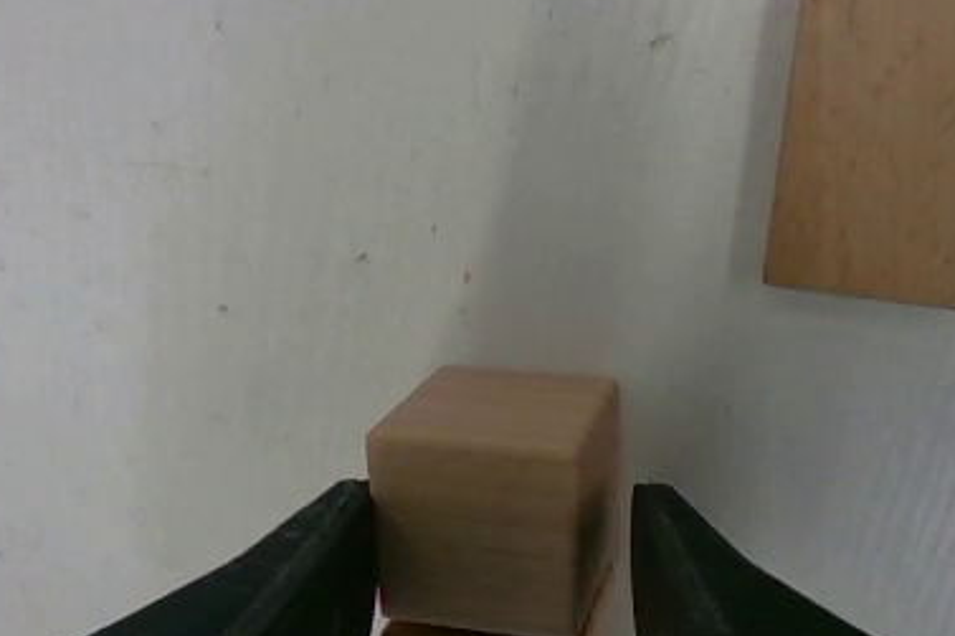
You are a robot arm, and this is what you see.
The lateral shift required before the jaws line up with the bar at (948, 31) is 0.06 metres to the right.
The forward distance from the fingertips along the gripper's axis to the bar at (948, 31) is 0.03 metres.
